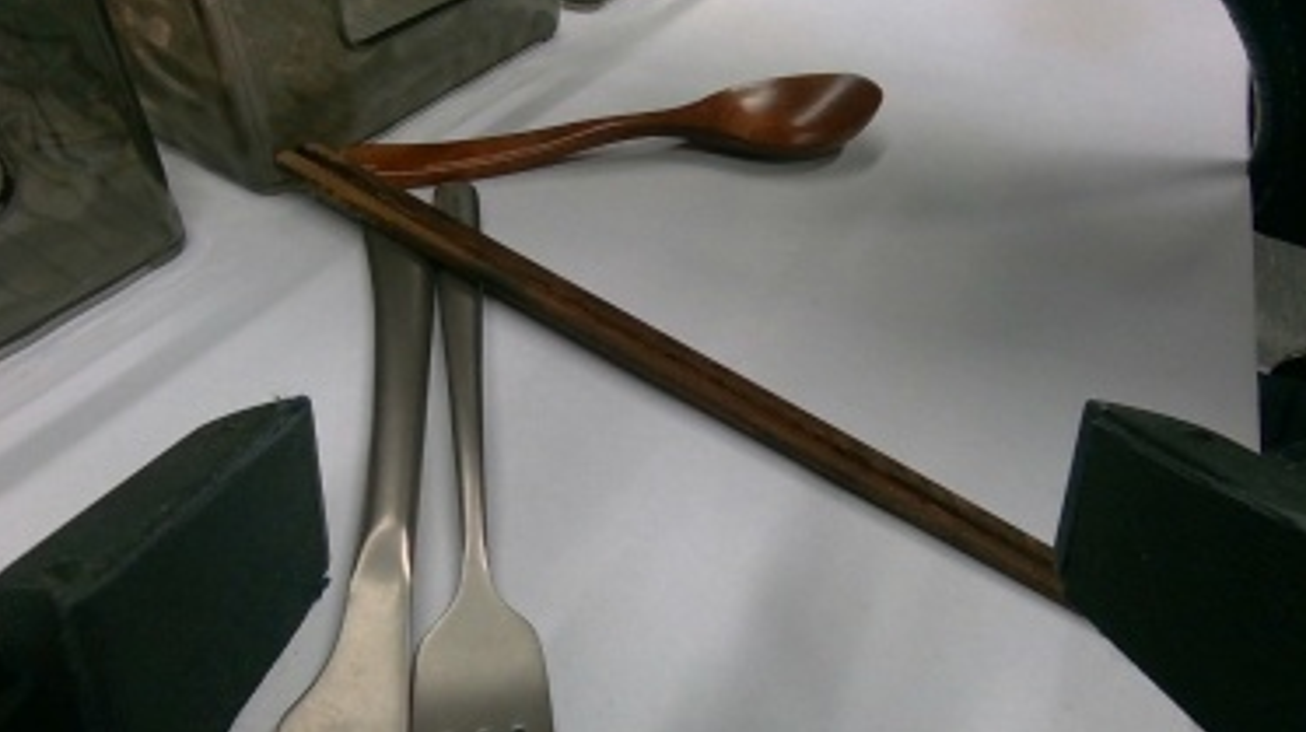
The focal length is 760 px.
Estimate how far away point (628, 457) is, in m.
0.17
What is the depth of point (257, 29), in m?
0.19
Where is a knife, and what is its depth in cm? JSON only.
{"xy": [379, 534], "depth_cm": 14.7}
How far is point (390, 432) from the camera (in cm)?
16.2
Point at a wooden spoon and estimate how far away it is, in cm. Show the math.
Location: (723, 120)
Opposite edges: (337, 151), (875, 111)
Span in pixels = √((875 − 337)² + (151 − 111)²) = 539 px
Physical span ≈ 17.5 cm
Distance = focal length × physical span ÷ span in pixels = 760 × 17.5 ÷ 539 = 24.7 cm
